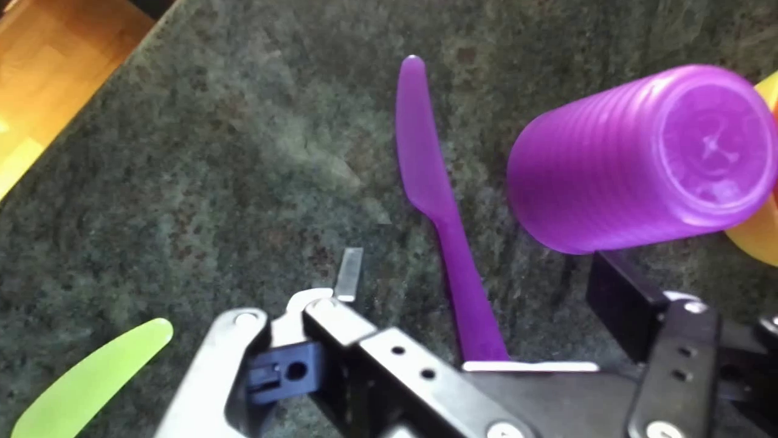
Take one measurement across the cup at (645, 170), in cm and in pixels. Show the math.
True span ≈ 5.9 cm
Edge pixels: (627, 82), (660, 242)
Span in pixels = √((660 − 627)² + (242 − 82)²) = 163 px
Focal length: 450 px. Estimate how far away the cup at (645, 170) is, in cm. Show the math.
Distance from the camera = focal length × true span / span in pixels = 450 × 5.9 / 163 = 16.3 cm
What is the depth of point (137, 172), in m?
0.199
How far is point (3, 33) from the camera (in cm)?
104.5
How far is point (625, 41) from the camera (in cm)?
23.8
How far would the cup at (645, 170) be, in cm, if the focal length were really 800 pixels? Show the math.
Distance from the camera = focal length × true span / span in pixels = 800 × 5.9 / 163 = 29.0 cm
